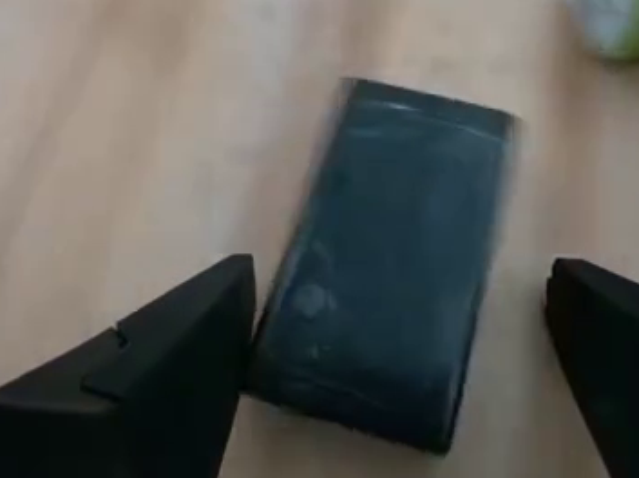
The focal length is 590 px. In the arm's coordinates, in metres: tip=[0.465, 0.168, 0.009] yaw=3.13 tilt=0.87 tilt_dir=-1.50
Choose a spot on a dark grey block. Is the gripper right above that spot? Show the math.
Dark grey block: at (384, 288)
Where the gripper would land: (397, 277)
Error right in the picture ≈ -0.002 m
Error up in the picture ≈ -0.007 m
Picture right, in the arm's axes = (cos(yaw), sin(yaw)) = (cos(3.13), sin(3.13)) = (-1.000, 0.012)
Picture up, in the arm's axes = (-sin(yaw), cos(yaw)) = (-0.012, -1.000)
Move = error right * picture right + error up * picture up = -0.002 * (-1.000, 0.012) + (-0.007) * (-0.012, -1.000) = (0.002, 0.007) m
Target = tip + move = (0.465, 0.168) + (0.002, 0.007) = (0.467, 0.175) m
Length of the move = sqrt(0.002^2 + 0.007^2) = 0.007 m
Lined up (within 0.02 m)? 0.007 < 0.02, so yes
